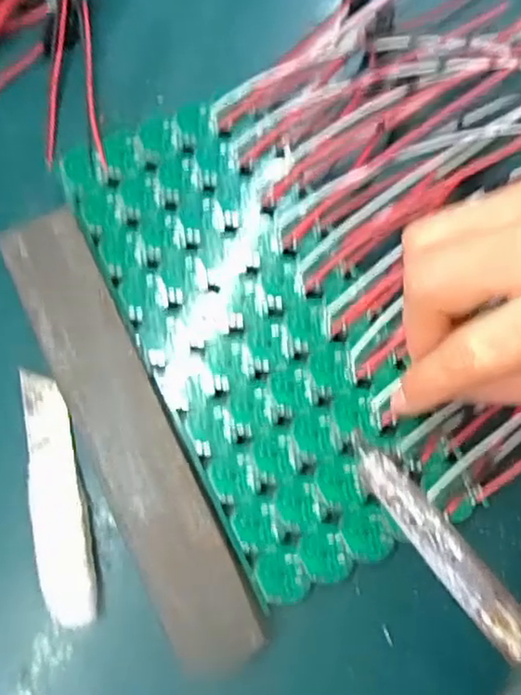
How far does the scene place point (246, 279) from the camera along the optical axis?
30.0 cm

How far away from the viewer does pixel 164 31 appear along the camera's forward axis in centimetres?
36.5

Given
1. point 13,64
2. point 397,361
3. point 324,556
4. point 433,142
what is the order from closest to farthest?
point 324,556 < point 397,361 < point 433,142 < point 13,64

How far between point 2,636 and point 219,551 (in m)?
0.10

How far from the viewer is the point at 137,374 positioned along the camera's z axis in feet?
0.90

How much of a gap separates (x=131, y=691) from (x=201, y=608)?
1.96 inches

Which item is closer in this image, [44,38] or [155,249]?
[155,249]

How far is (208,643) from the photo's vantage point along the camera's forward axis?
9.20 inches

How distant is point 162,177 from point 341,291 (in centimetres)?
9.7

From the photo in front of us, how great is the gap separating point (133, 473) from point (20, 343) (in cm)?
9.6

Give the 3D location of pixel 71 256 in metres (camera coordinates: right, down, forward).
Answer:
(-0.079, -0.036, 0.298)

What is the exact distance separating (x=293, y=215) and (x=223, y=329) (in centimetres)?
5.9

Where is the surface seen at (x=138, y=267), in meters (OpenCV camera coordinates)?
(-0.052, -0.033, 0.304)

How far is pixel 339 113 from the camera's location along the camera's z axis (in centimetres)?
31.9

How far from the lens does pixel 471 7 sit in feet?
1.13

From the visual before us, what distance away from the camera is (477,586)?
0.18m

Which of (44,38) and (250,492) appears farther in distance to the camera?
(44,38)

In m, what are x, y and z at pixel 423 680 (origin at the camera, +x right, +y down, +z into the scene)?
(0.063, 0.128, 0.241)

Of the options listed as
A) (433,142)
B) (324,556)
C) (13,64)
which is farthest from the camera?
(13,64)

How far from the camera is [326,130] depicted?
31.6cm

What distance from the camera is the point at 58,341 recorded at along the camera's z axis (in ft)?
0.93

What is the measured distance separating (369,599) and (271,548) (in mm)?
44
